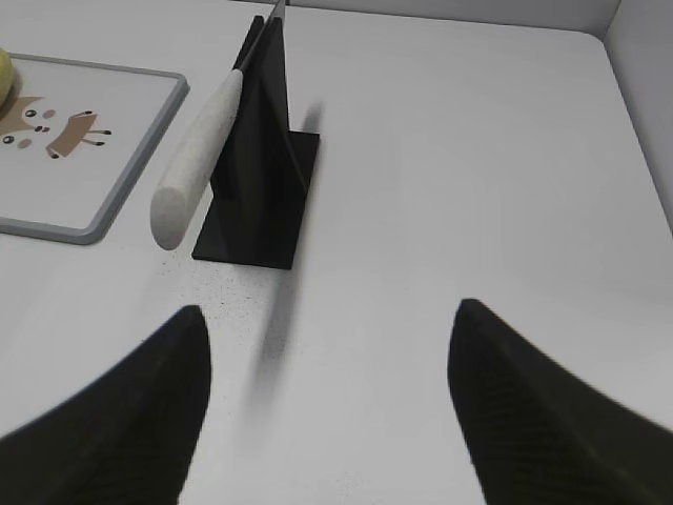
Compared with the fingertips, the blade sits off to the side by five centimetres left.
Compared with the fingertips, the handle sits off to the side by seven centimetres left.
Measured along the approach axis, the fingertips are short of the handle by thirteen centimetres.
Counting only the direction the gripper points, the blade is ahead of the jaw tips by twenty-seven centimetres.
